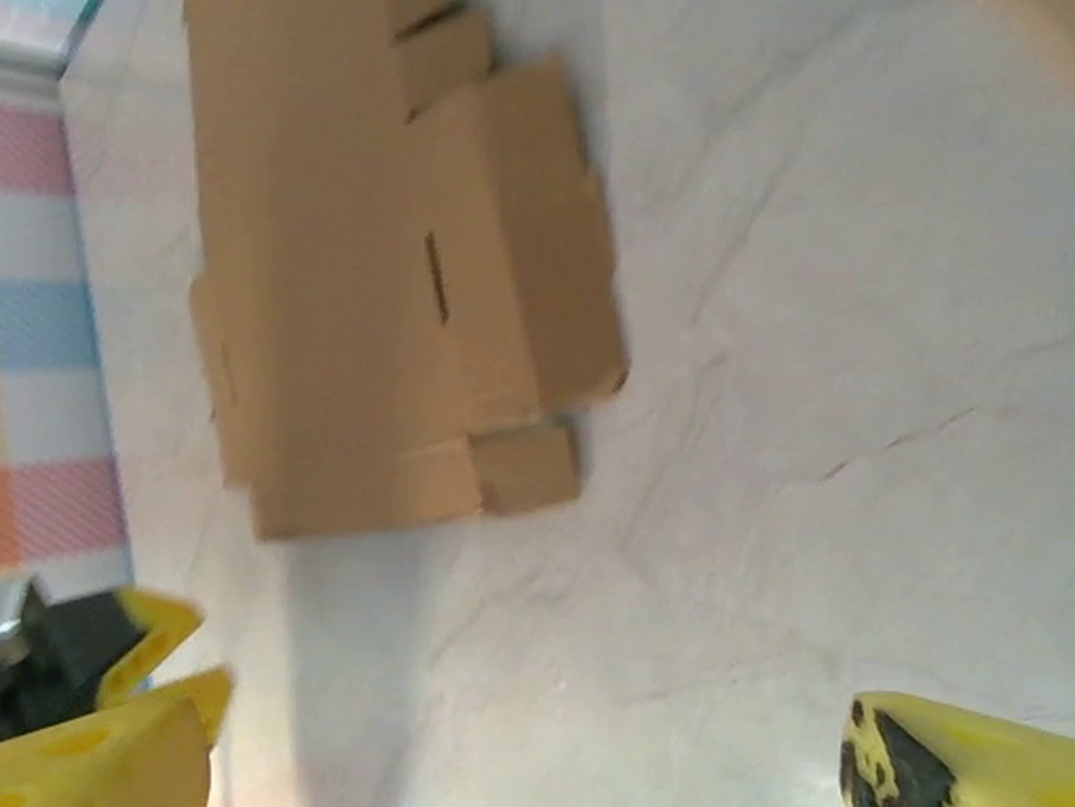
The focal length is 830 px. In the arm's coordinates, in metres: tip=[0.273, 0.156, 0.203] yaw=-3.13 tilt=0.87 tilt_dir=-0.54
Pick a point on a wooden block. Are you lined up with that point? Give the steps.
Wooden block: pixel (1071, 1)
Where the gripper would land if it went straight down: (1015, 525)
Gap right in the picture ≈ 0.015 m
Gap up in the picture ≈ 0.129 m
Picture right, in the arm's axes = (cos(yaw), sin(yaw)) = (cos(-3.13), sin(-3.13)) = (-1.000, -0.012)
Picture up, in the arm's axes = (-sin(yaw), cos(yaw)) = (0.012, -1.000)
Move = gap right * picture right + gap up * picture up = 0.015 * (-1.000, -0.012) + 0.129 * (0.012, -1.000) = (-0.013, -0.129) m
New position = tip + move = (0.273, 0.156) + (-0.013, -0.129) = (0.260, 0.027) m
Length of the move = sqrt((-0.013)^2 + (-0.129)^2) = 0.130 m
Lined up (within 0.02 m)? 0.130 >= 0.02, so no
